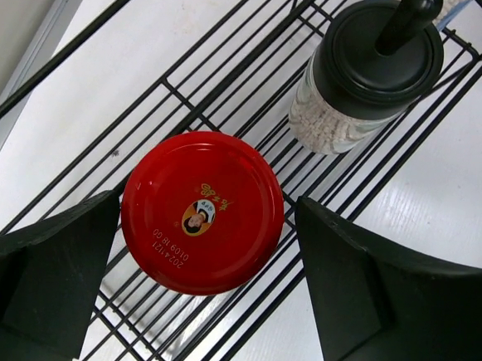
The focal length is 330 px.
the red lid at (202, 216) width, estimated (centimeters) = 6.6
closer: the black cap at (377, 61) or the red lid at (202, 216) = red lid
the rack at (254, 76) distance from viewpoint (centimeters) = 43.2
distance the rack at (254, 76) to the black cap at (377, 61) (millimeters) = 278
